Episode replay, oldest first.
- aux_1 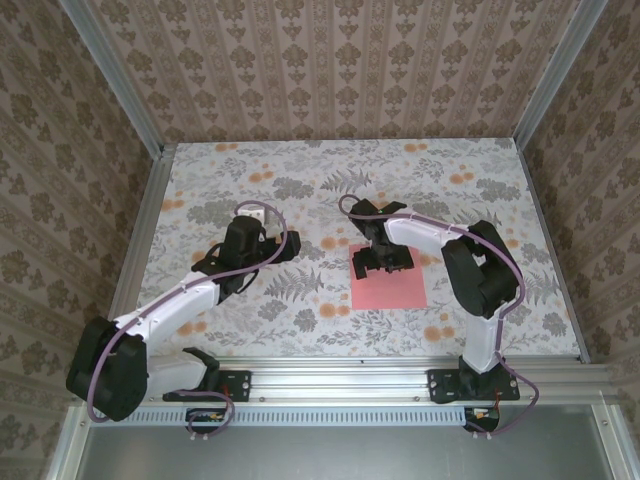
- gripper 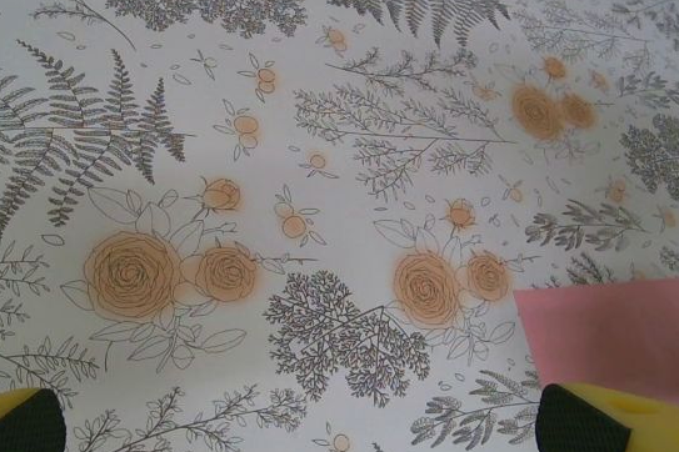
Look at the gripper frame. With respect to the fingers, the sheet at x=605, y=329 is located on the right.
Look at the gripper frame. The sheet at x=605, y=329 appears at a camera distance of 0.285 m.
